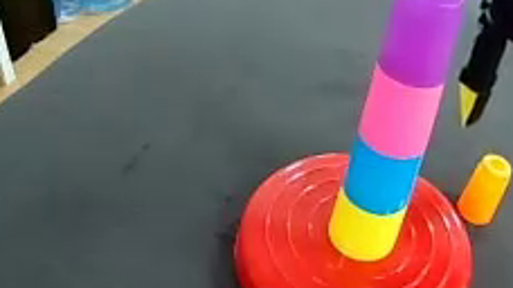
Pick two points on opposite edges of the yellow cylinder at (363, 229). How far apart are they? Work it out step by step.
Physical span ≈ 4.2 cm
Edge pixels: (332, 220), (394, 239)
Apparent span = √((394 - 332)² + (239 - 220)²) = 65 px
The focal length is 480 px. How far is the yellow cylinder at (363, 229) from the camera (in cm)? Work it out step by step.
Depth = focal length · physical span / apparent span = 480 · 4.2 / 65 = 31.0 cm
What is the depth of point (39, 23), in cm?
184.5
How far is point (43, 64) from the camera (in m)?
1.769
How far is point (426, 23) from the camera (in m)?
0.197
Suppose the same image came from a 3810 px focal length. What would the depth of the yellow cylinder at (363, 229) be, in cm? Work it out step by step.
Depth = focal length · physical span / apparent span = 3810 · 4.2 / 65 = 246.2 cm
